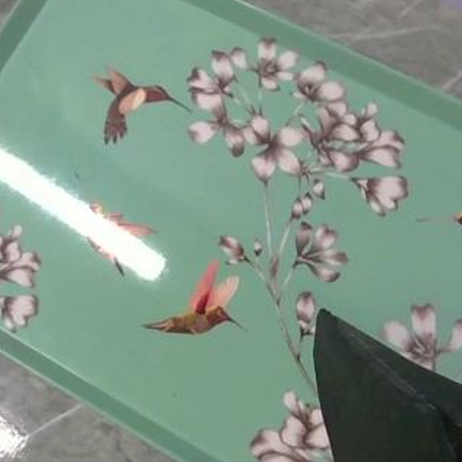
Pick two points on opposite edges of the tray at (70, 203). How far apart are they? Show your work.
Actual span ≈ 30.9 cm
Edge pixels: (130, 427), (358, 56)
Span in pixels = √((358 − 130)² + (427 − 56)²) = 435 px
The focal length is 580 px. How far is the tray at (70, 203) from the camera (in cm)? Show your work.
Distance from the camera = focal length × actual span ÷ span in pixels = 580 × 30.9 ÷ 435 = 41.2 cm
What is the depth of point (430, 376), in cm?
9.8
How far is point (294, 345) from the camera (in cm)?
39.0
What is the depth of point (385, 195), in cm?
40.3
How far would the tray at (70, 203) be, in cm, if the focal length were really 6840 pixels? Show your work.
Distance from the camera = focal length × actual span ÷ span in pixels = 6840 × 30.9 ÷ 435 = 485.9 cm
